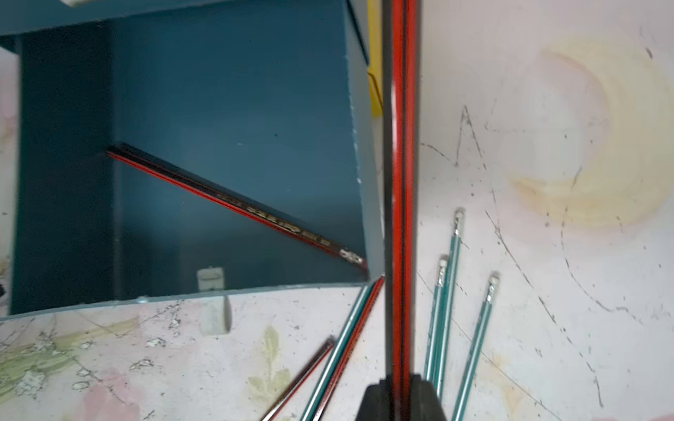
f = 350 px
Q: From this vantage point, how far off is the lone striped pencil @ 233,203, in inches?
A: 9.4 in
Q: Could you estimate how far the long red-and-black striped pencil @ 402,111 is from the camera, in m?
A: 0.067 m
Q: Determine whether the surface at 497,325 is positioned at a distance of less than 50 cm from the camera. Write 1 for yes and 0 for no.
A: 1
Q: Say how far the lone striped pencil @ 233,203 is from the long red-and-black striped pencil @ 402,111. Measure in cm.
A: 18.9 cm
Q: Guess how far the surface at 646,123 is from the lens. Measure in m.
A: 0.244 m
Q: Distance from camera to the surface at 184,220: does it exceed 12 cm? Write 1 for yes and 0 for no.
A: 1
